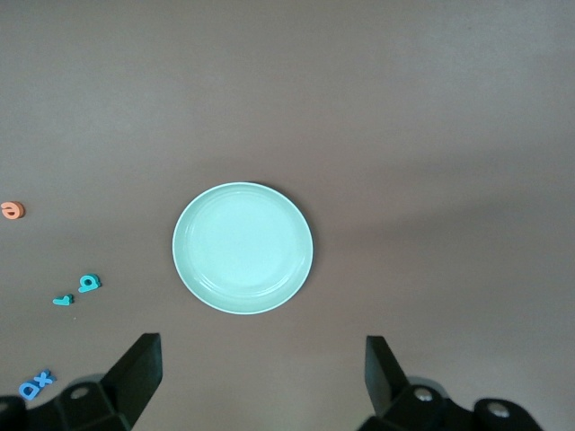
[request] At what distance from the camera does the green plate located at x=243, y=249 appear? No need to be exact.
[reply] around 51 cm
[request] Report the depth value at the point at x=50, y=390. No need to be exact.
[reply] around 58 cm
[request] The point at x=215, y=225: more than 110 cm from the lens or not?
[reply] no
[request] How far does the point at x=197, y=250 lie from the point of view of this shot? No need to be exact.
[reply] around 51 cm
